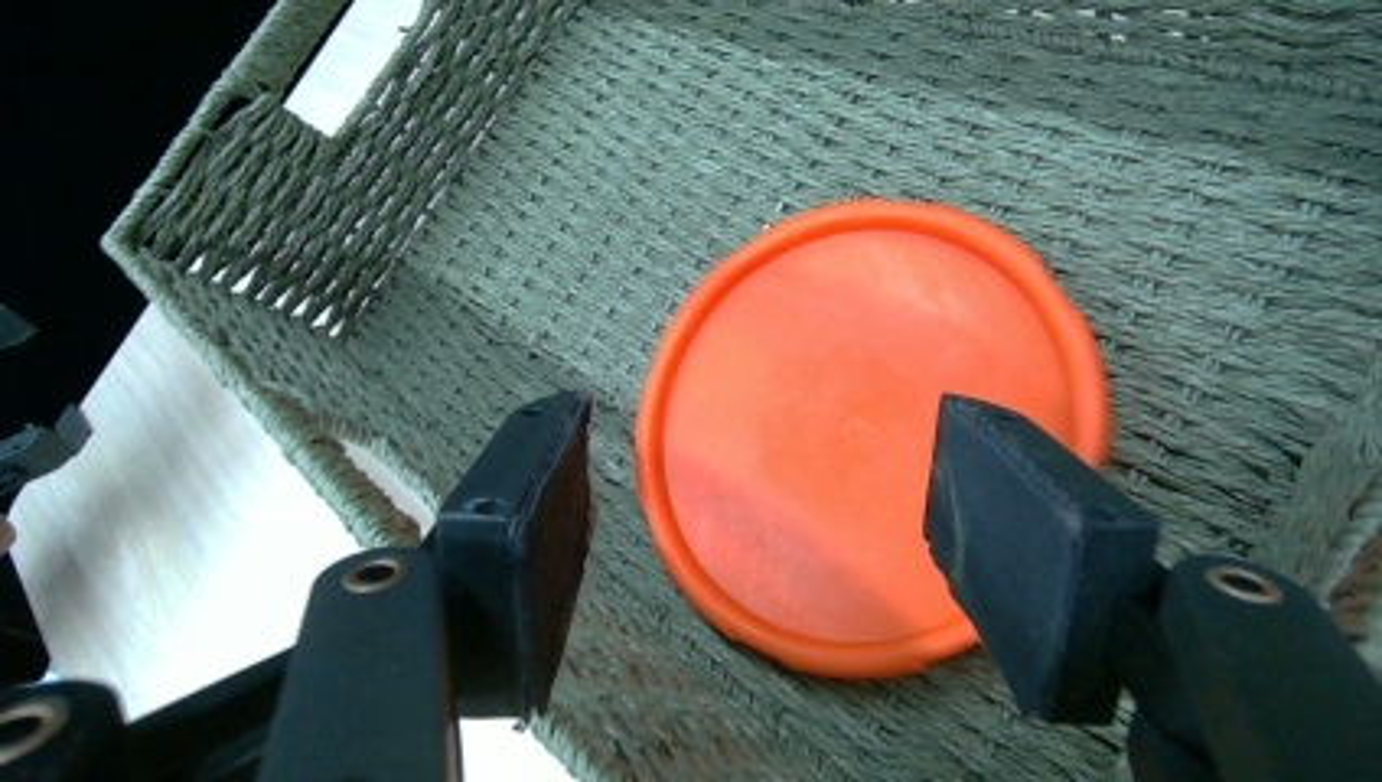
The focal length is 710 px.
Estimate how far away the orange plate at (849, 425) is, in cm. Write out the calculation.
Actual size ≈ 15.1 cm
Opposite edges: (721, 627), (1000, 230)
Apparent size = √((1000 − 721)² + (627 − 230)²) = 485 px
Distance from the camera = focal length × actual size ÷ apparent size = 710 × 15.1 ÷ 485 = 22.1 cm
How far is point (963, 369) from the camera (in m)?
0.22
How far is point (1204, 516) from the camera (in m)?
0.19
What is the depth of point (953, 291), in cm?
22.2
